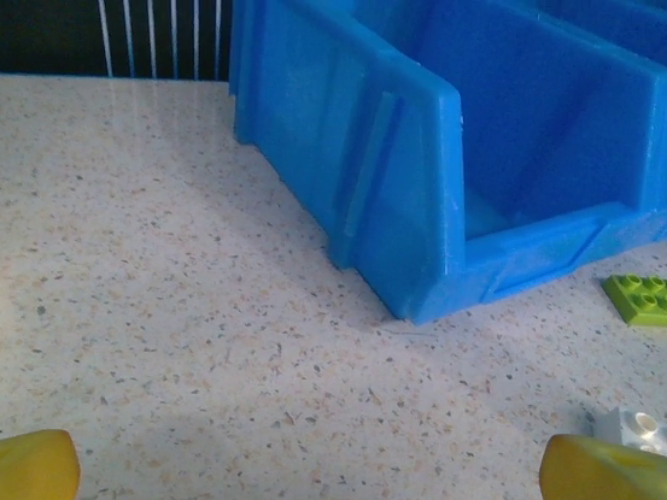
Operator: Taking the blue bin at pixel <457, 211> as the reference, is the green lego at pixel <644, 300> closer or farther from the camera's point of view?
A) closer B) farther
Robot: B
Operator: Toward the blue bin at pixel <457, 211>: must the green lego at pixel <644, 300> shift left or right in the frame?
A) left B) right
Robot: A
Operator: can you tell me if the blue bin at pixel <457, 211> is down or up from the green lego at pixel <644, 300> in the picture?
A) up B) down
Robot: A
